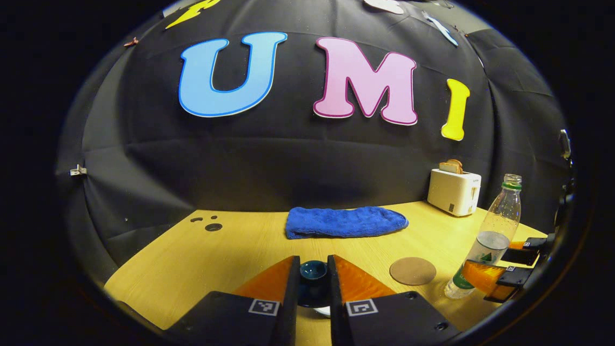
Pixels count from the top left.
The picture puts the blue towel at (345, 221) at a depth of 18.4 in.
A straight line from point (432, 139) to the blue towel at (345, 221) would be 17.8 in long.
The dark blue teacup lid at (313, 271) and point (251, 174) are 16.3 in apart.
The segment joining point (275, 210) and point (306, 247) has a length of 9.0 in.
